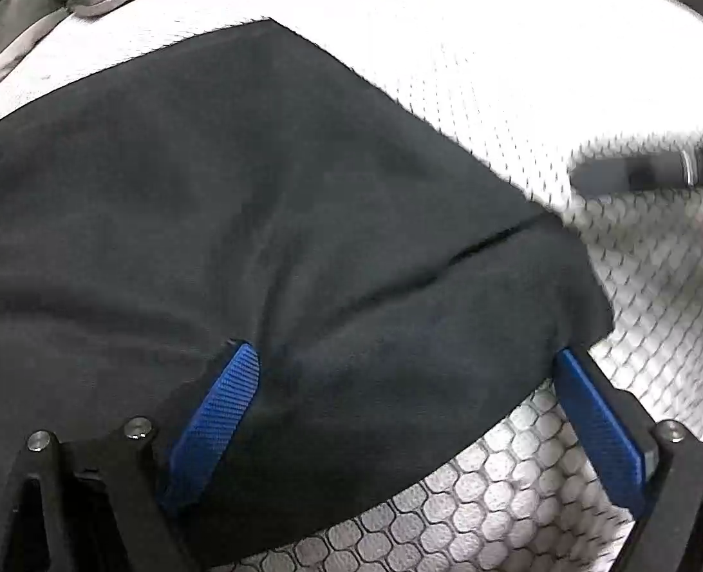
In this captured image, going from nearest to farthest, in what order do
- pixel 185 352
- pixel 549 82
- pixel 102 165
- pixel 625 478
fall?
pixel 625 478, pixel 185 352, pixel 102 165, pixel 549 82

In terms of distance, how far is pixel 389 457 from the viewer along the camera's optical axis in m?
0.110

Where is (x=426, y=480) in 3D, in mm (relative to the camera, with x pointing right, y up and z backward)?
(22, -62, -113)

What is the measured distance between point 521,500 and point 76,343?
16.5 cm

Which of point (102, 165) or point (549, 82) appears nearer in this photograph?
point (102, 165)

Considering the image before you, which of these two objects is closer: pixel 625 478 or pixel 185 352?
pixel 625 478

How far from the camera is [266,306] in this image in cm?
14.1

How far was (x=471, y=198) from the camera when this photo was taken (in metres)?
0.167

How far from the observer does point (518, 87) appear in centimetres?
24.5

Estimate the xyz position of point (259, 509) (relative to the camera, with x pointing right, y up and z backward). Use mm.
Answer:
(-29, -65, -100)

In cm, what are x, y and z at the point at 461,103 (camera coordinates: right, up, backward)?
(6.9, 11.7, -22.8)

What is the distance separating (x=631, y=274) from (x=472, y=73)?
0.190 meters

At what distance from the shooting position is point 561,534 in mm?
98

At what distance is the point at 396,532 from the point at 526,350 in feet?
0.245

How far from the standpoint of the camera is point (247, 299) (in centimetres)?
14.3

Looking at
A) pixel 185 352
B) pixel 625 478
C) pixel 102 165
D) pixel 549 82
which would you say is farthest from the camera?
pixel 549 82

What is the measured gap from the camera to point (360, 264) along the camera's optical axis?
0.147 m

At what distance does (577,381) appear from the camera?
9.1 cm

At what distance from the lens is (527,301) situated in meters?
0.135

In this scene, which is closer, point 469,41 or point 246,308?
point 246,308

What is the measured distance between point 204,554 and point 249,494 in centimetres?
2.7

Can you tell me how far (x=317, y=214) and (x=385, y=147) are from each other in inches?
2.09
